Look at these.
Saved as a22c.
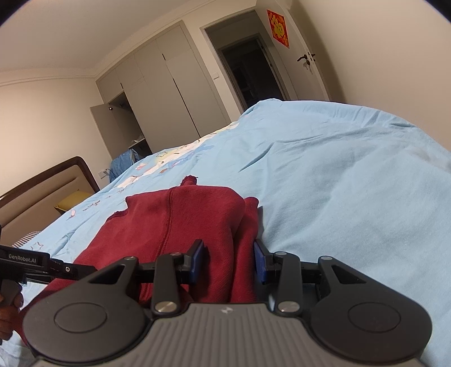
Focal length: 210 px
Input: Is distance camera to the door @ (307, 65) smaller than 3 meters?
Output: yes
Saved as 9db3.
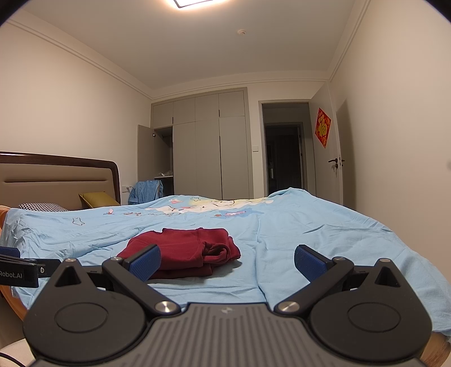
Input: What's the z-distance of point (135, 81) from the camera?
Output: 3.00 meters, roughly.
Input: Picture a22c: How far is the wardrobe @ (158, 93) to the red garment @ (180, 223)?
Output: 3.20 meters
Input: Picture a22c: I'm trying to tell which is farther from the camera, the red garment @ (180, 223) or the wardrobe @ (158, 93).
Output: Farther: the wardrobe
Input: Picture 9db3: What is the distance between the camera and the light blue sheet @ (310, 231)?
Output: Close to 0.63 meters.
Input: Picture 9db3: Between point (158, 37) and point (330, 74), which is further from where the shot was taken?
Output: I think point (330, 74).
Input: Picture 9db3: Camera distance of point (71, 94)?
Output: Somewhere near 1.80 meters.
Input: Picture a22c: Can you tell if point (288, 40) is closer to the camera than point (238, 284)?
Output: no
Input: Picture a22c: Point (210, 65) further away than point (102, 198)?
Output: yes
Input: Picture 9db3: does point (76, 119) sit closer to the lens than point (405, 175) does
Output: no
